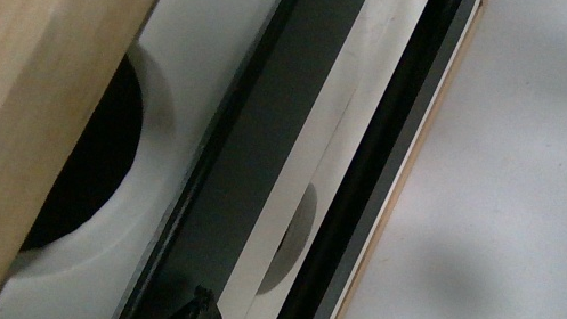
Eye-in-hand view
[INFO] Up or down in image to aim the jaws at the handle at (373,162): up
